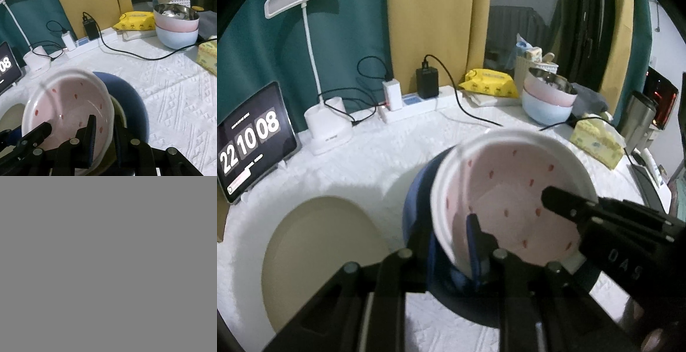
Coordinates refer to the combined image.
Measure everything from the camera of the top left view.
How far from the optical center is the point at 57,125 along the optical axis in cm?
14.2

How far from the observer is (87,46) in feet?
1.249

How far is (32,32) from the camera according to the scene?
351mm

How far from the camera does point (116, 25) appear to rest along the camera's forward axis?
0.353 m

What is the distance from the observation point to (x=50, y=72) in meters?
0.370

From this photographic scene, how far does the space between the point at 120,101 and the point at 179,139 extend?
0.112 m

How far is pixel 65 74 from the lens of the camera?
135 millimetres

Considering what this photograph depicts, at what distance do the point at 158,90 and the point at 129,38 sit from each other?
0.212m

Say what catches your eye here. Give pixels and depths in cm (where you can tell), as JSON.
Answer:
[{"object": "blue plate", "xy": [133, 103], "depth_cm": 12.4}, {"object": "white bowl", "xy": [70, 103], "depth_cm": 14.8}, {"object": "yellow pack", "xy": [135, 20], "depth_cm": 33.0}, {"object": "cream bowl", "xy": [119, 113]}, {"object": "beige plate", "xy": [10, 115], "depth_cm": 24.0}]

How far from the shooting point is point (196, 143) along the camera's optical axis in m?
0.131

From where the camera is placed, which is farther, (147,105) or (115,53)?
(115,53)

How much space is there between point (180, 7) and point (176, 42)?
108mm

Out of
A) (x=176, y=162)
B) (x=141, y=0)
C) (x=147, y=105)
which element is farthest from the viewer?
(x=141, y=0)

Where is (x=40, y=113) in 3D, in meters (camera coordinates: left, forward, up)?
(0.085, 0.133, -0.033)

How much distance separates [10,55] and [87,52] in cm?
31.9

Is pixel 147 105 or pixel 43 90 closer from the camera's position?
pixel 43 90

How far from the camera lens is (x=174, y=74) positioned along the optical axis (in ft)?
0.744

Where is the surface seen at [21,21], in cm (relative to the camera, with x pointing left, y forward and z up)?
(30.8, 30.2, 23.5)
